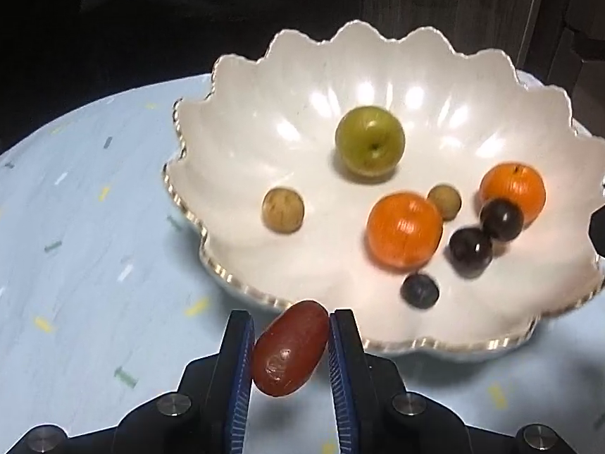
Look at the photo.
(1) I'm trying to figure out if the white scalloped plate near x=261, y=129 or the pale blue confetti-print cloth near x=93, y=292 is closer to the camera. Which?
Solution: The pale blue confetti-print cloth
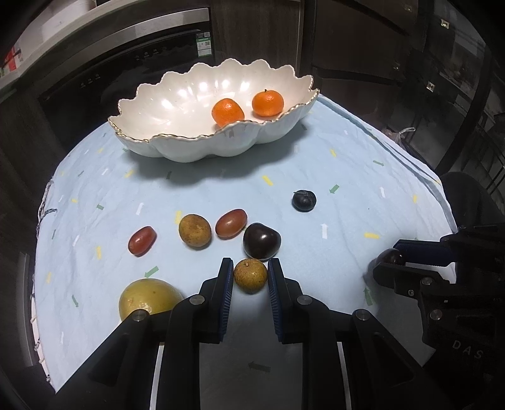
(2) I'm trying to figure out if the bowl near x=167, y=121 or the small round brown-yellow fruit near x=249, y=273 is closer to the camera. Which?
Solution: The small round brown-yellow fruit
